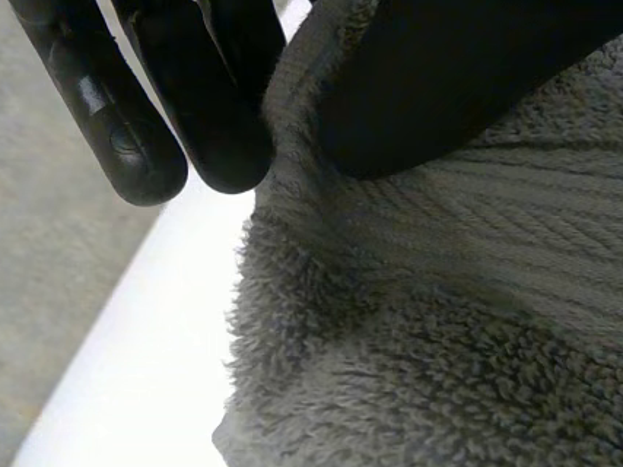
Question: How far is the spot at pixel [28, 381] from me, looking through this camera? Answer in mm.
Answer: 552

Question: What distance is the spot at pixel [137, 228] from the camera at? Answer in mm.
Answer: 575

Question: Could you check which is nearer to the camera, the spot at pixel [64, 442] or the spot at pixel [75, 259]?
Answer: spot at pixel [64, 442]

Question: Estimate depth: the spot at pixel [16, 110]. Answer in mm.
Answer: 509

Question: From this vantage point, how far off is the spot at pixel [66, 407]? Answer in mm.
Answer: 507

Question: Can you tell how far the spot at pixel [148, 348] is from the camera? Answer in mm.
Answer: 423

